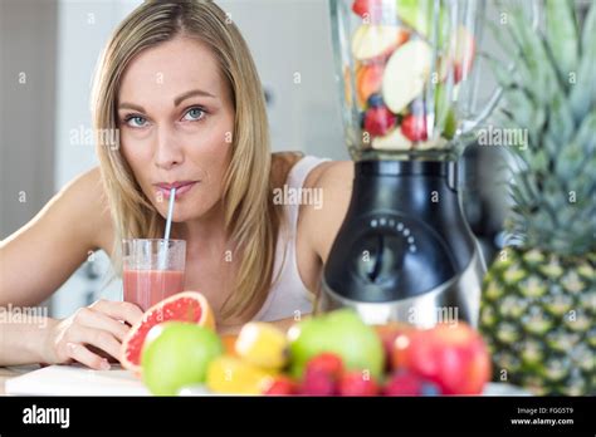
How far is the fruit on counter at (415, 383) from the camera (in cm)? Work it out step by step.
Endpoints: (382, 390), (441, 390)
Actual size ≈ 5.5 cm
Apparent size = 441 - 382 = 59 px
Focal length ≈ 910 px
Distance from the camera = focal length · actual size / apparent size = 910 · 5.5 / 59 = 84.8 cm
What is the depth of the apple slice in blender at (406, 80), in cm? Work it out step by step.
Endpoints: (424, 41), (390, 110)
Actual size ≈ 8.3 cm
Apparent size = √((424 - 390)² + (110 - 41)²) = 77 px
Distance from the camera = focal length · actual size / apparent size = 910 · 8.3 / 77 = 98.1 cm
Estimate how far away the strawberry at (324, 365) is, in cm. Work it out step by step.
Endpoints: (306, 363), (343, 369)
Actual size ≈ 3.5 cm
Apparent size = √((343 - 306)² + (369 - 363)²) = 37 px
Distance from the camera = focal length · actual size / apparent size = 910 · 3.5 / 37 = 86.1 cm
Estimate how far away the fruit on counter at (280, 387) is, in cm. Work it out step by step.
Endpoints: (264, 391), (297, 391)
Actual size ≈ 3.2 cm
Apparent size = 297 - 264 = 33 px
Distance from the camera = focal length · actual size / apparent size = 910 · 3.2 / 33 = 88.2 cm
